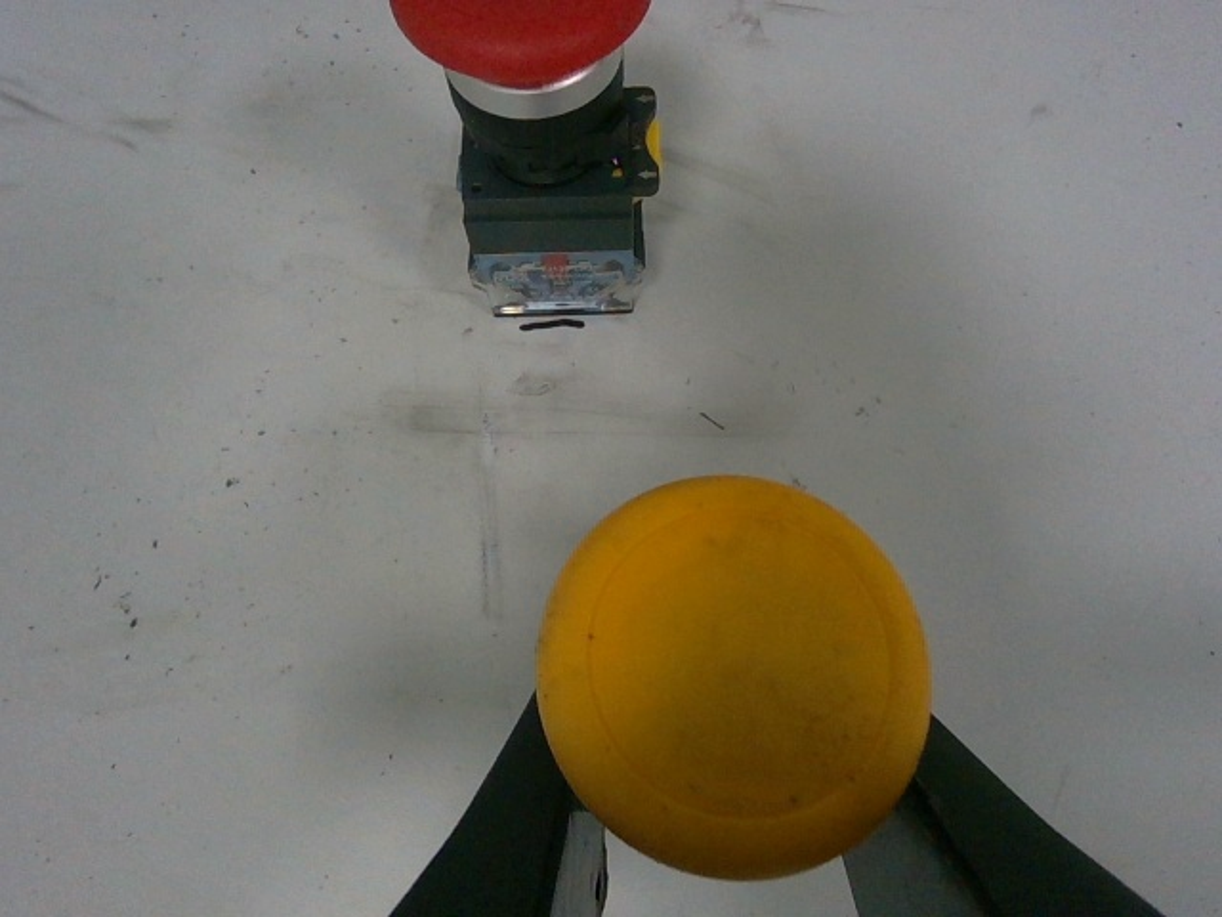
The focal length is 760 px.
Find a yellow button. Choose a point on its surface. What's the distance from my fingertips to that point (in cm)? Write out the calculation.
Where the fingertips would meet: at (672, 638), depth ≈ 10.0 cm
Yellow button: at (736, 663), depth ≈ 6.8 cm
Forward = object depth - fingertip depth = 6.8 - 10.0 = -3.2 cm
Right of the fingertips ≈ 0.3 cm
Down from the fingertips ≈ -0.5 cm
Straight-line distance = √(forward² + right² + down²) = √((-3.2)² + 0.3² + (-0.5)²) = 3.3 cm
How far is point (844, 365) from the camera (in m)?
0.167
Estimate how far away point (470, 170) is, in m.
0.138
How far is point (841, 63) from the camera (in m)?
0.194
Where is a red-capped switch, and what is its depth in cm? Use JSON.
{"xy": [558, 161], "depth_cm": 12.9}
